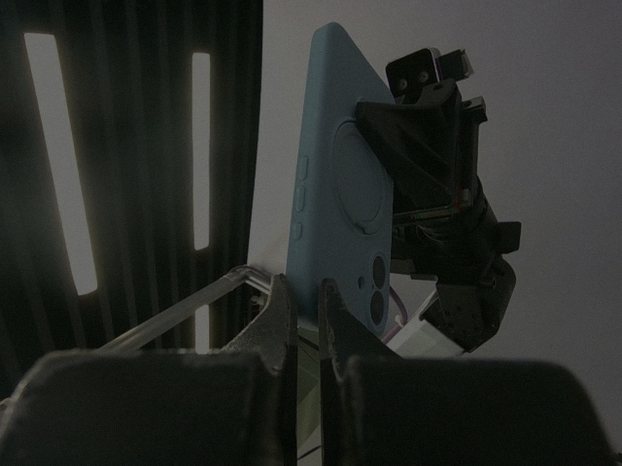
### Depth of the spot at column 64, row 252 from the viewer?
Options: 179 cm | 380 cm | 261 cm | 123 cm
179 cm

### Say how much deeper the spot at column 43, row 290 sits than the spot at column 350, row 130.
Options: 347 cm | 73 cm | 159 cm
159 cm

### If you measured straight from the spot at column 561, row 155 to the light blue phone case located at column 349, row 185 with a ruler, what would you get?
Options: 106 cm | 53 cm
53 cm

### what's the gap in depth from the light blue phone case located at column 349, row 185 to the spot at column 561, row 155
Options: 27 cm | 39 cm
39 cm

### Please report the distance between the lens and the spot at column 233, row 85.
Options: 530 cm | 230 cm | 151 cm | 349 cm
230 cm

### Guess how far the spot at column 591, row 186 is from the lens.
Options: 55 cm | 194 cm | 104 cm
55 cm

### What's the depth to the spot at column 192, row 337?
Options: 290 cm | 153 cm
290 cm

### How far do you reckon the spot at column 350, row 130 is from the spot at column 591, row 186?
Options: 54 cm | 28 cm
54 cm

